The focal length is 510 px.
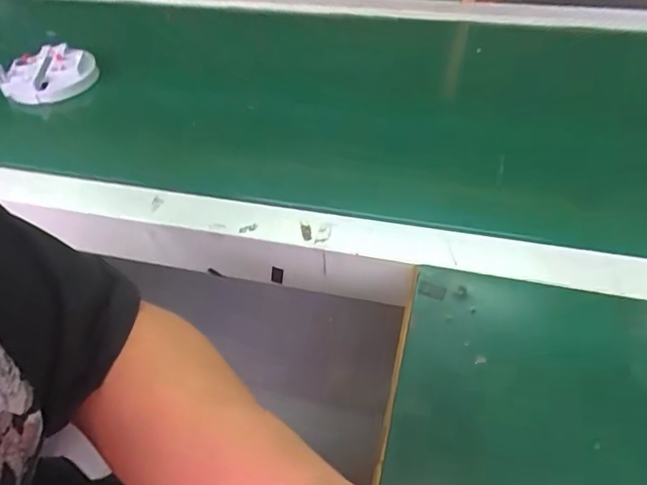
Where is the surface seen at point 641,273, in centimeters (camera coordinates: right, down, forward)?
(22.8, 2.2, 36.5)

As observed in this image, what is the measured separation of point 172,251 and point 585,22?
0.644 metres

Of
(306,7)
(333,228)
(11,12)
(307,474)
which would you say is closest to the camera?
(307,474)

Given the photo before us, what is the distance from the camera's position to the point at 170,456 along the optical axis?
244mm

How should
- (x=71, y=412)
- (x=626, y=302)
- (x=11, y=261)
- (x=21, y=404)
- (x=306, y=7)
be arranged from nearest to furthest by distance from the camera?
(x=21, y=404)
(x=11, y=261)
(x=71, y=412)
(x=626, y=302)
(x=306, y=7)

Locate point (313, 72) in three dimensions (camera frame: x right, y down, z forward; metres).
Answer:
(-0.017, -0.275, 0.828)

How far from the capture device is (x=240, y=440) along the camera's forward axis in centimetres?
23.0

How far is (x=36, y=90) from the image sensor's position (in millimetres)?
580

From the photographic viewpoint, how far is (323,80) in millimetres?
839

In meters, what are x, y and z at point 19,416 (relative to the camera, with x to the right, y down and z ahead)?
(-0.141, 0.081, 0.236)

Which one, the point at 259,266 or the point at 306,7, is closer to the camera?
the point at 259,266

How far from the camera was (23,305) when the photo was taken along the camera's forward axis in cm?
27.3

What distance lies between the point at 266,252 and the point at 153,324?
0.132 m

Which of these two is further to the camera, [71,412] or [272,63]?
[272,63]

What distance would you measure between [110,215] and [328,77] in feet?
1.620

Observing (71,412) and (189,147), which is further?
(189,147)

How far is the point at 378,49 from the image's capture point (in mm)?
761

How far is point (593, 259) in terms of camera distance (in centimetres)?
37.4

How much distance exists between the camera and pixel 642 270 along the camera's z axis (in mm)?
368

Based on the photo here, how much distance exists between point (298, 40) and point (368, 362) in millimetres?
532

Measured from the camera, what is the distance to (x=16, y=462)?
0.229 metres

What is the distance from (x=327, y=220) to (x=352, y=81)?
1.521 ft

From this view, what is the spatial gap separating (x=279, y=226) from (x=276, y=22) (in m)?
0.494
